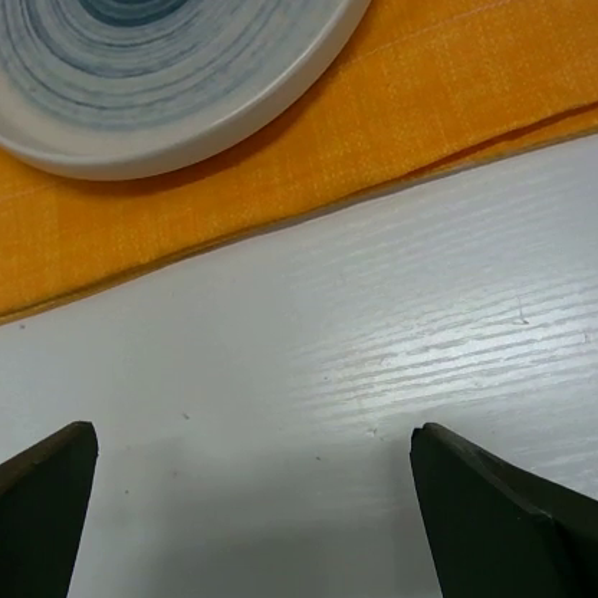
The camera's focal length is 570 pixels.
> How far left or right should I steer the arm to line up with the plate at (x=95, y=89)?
left: 58mm
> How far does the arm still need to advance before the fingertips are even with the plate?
127mm
